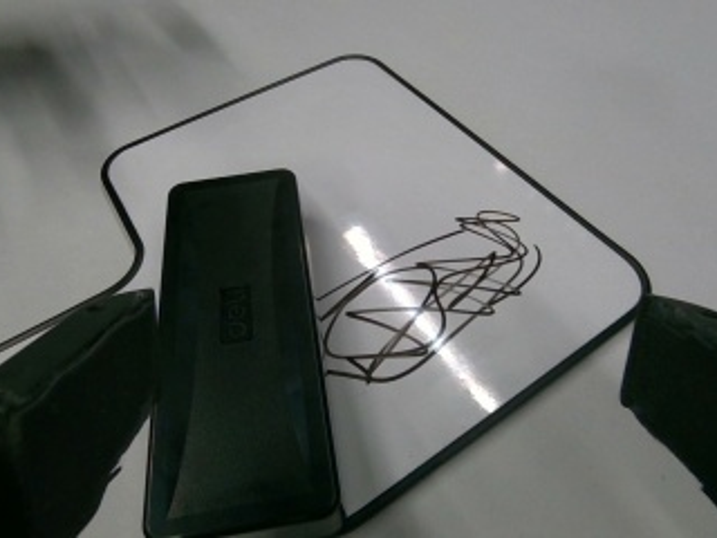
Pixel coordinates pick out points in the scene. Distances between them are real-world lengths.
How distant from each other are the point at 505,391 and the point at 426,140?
12.8 centimetres

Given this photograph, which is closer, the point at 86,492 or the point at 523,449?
the point at 86,492

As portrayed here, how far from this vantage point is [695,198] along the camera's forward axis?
217 millimetres

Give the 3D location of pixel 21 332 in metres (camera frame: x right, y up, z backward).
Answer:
(-0.132, -0.025, -0.185)

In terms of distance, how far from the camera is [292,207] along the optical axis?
0.176 metres

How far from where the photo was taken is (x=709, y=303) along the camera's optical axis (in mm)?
186

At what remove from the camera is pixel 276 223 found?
6.75 inches

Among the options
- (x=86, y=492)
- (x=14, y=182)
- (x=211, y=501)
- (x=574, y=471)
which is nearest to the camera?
(x=86, y=492)

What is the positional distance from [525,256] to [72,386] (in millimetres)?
172

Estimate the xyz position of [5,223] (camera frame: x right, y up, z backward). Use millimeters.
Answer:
(-164, 21, -218)

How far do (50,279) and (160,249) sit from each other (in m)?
0.047

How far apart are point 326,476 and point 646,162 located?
0.675 ft

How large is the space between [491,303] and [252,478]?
0.107m

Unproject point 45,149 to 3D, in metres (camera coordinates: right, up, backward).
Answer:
(-0.164, 0.063, -0.248)

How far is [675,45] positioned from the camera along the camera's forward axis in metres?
0.285

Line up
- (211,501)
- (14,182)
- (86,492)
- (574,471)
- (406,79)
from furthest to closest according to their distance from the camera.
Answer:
(406,79) → (14,182) → (574,471) → (211,501) → (86,492)

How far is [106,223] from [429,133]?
6.22 inches

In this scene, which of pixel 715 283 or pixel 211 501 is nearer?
pixel 211 501

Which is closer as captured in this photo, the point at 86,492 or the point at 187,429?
the point at 86,492

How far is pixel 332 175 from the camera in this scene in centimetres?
22.6

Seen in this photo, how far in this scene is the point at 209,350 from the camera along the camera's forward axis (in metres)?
0.143

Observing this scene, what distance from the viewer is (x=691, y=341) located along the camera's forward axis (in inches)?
3.01

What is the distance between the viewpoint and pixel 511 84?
0.268 m
